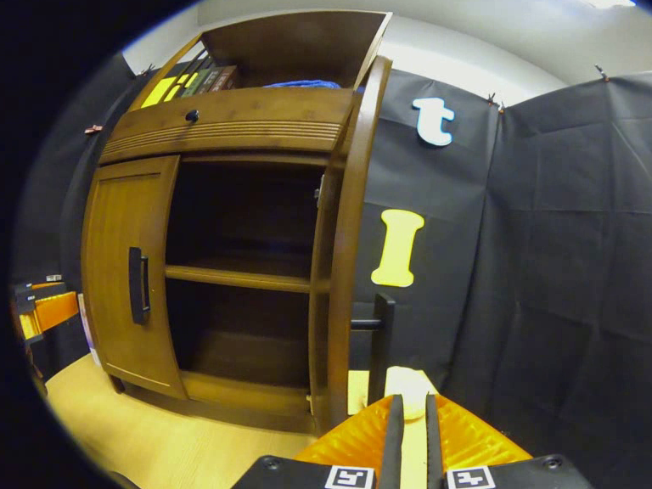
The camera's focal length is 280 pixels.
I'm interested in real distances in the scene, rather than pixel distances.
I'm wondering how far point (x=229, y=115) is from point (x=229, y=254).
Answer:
My estimate is 47.3 centimetres.
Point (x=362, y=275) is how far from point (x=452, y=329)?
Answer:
It comes to 52.2 centimetres.
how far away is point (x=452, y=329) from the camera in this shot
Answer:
Around 109.4 centimetres.
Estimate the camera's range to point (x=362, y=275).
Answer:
Estimated at 109.3 centimetres.
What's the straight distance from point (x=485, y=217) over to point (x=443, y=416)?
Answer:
114.6 centimetres or so.
